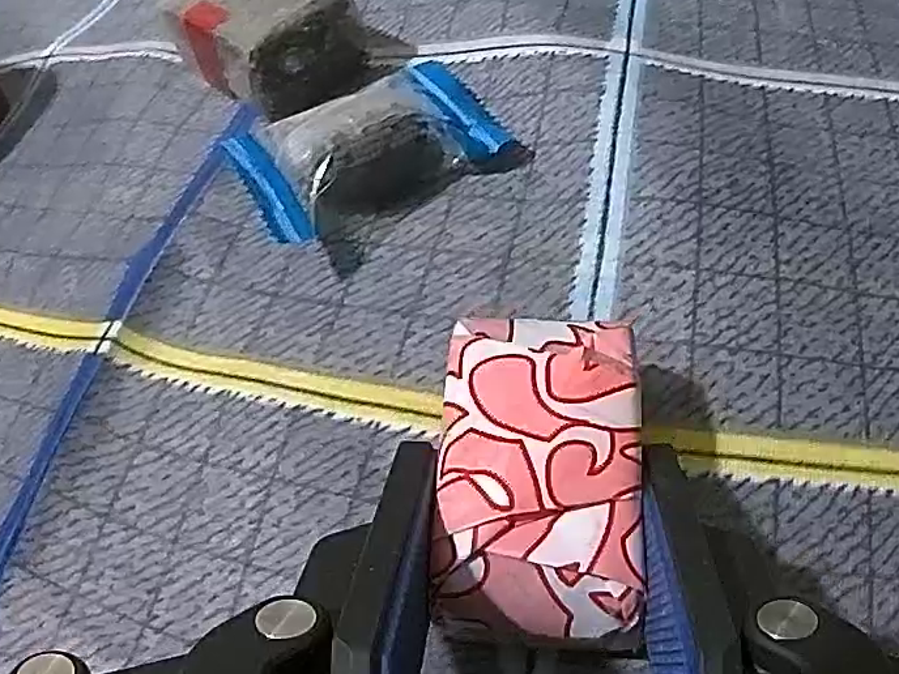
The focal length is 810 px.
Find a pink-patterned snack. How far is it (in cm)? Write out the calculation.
Position in the image: (537, 525)
Edge pixels: (438, 478), (640, 485)
Size in pixels = sqrt((640 - 438)^2 + (485 - 478)^2) = 202 px
True size: about 2.8 cm
Depth = focal length * true size / size in pixels = 810 * 2.8 / 202 = 11.2 cm
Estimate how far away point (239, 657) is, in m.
0.069
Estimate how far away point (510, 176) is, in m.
0.183
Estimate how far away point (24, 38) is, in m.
0.274
